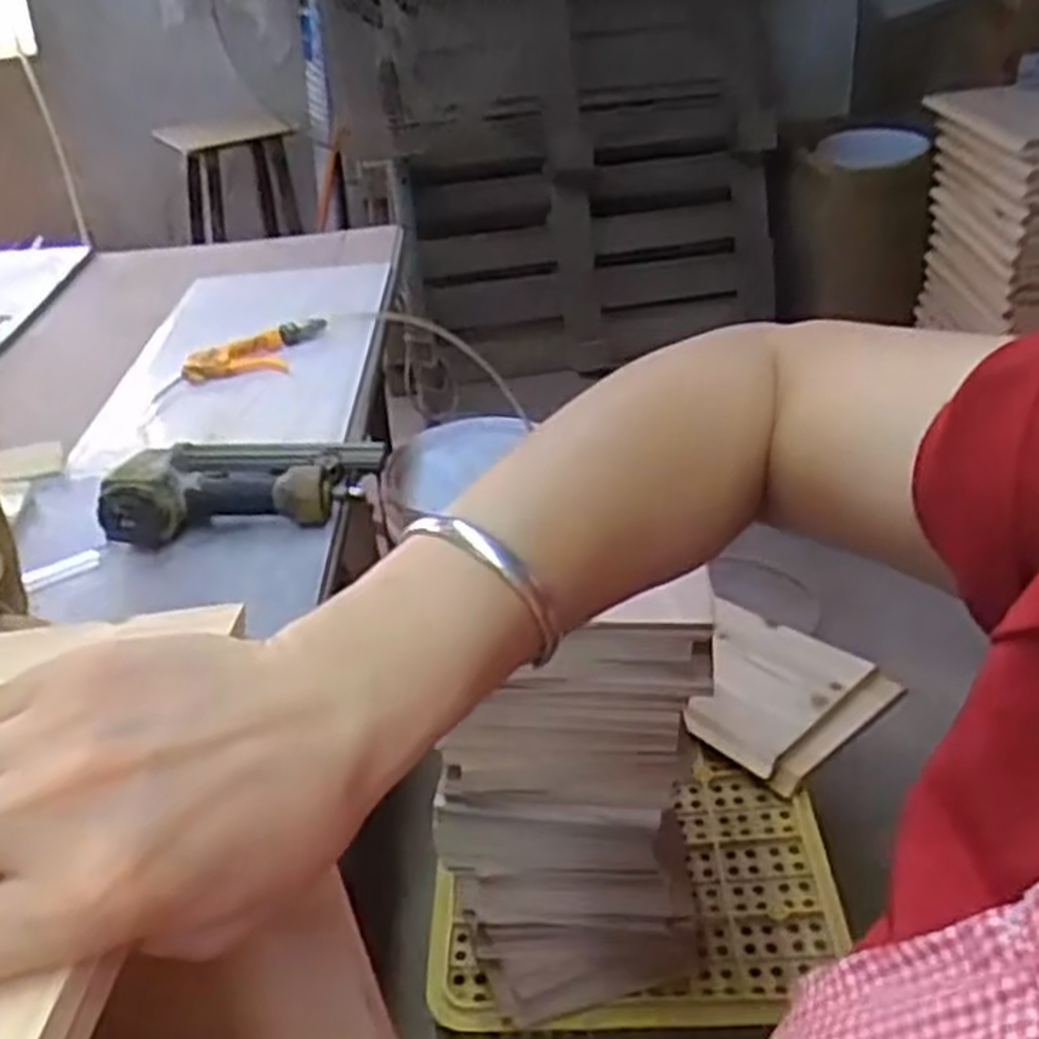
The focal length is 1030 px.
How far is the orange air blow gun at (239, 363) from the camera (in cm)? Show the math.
Edges: (151, 403), (326, 321)
Actual size ≈ 23.8 cm
Size in pixels = √((326 − 151)² + (403 − 321)²) = 193 px
Depth = focal length × actual size ÷ size in pixels = 1030 × 23.8 ÷ 193 = 127.0 cm
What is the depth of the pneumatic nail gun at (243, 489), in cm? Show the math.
Edges: (96, 505), (384, 465)
Actual size ≈ 27.3 cm
Size in pixels = √((384 − 96)² + (505 − 465)²) = 291 px
Depth = focal length × actual size ÷ size in pixels = 1030 × 27.3 ÷ 291 = 96.6 cm
